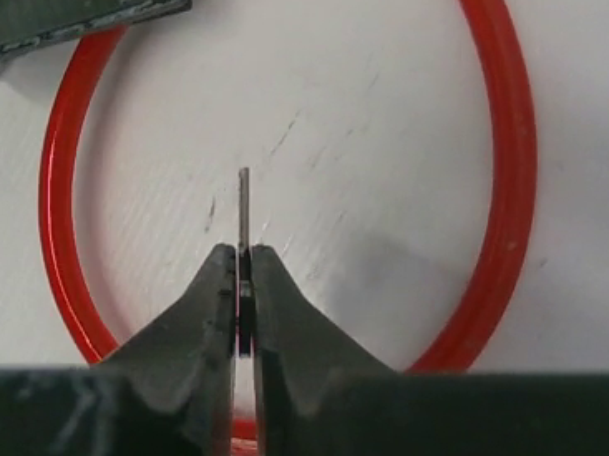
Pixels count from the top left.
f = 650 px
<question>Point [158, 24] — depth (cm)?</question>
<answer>Point [158, 24] sits about 24.6 cm away.</answer>
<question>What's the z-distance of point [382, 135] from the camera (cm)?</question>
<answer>The camera is 22.2 cm from point [382, 135].</answer>
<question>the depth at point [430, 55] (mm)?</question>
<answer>It's 220 mm away.</answer>
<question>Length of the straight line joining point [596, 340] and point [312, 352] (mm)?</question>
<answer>145 mm or so.</answer>
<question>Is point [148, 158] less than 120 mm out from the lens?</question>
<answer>Nope.</answer>
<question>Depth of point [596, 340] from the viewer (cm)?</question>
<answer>That's 20.2 cm.</answer>
